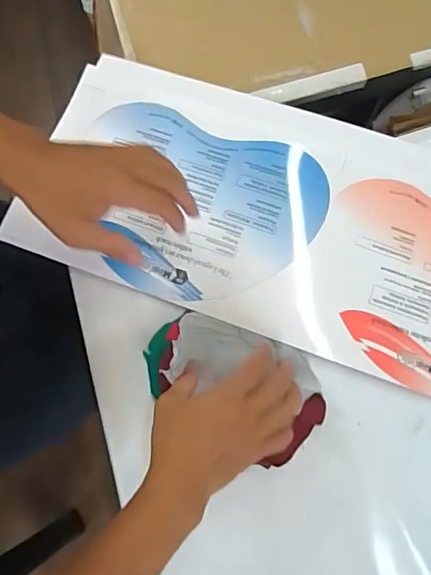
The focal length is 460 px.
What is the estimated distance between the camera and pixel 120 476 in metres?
0.531

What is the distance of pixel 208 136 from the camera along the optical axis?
1.805 feet

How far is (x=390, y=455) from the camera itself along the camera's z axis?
50.2 centimetres

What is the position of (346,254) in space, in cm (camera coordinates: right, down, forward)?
(15.7, -4.3, 51.1)

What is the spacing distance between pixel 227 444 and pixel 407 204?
33.0 cm

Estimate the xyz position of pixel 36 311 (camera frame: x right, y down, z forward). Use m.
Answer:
(-0.209, 0.020, 0.610)

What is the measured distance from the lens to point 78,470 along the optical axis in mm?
1197

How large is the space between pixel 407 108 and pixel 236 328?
16.77 inches

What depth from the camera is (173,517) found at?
1.288ft

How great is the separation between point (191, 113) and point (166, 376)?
0.313m

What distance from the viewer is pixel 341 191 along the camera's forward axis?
1.709ft

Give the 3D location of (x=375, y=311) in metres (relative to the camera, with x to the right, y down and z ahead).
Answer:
(0.185, 0.021, 0.502)

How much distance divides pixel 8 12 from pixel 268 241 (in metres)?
1.756

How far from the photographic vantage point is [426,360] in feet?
1.611

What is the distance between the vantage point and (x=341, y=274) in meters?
0.508

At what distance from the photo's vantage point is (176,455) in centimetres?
41.2

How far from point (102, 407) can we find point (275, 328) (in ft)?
0.678
